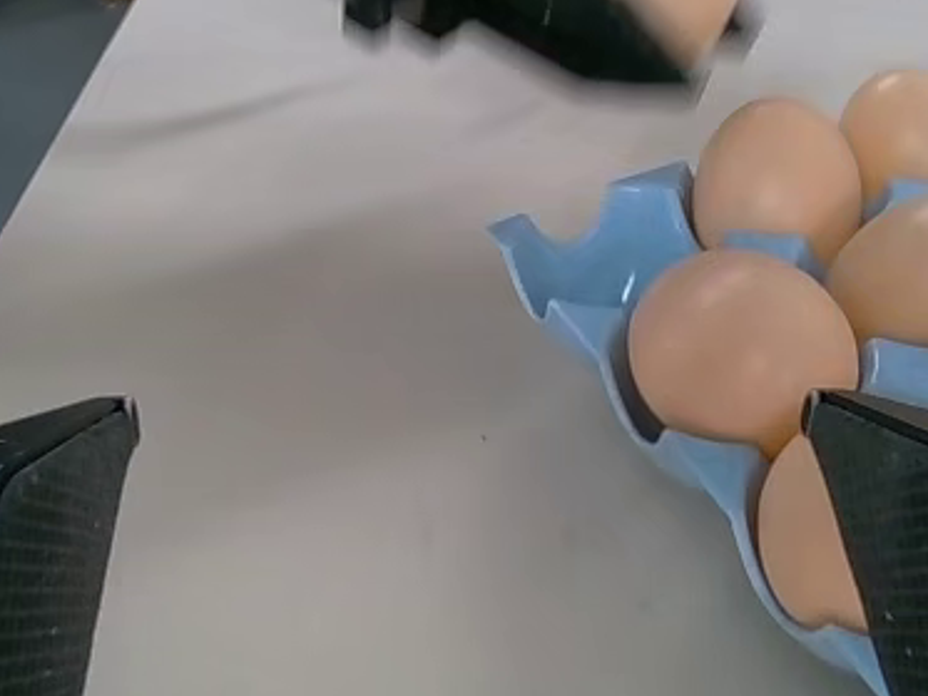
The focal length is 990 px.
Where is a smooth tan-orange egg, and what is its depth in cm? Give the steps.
Pixel: (735, 334)
Opposite edges: (656, 417), (815, 282)
Size in the image = √((815 - 656)² + (417 - 282)²) = 209 px
Real size ≈ 4.1 cm
Depth = focal length × real size / size in the image = 990 × 4.1 / 209 = 19.4 cm
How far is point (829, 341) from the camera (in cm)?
18.4
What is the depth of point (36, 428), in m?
0.086
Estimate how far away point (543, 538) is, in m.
0.211
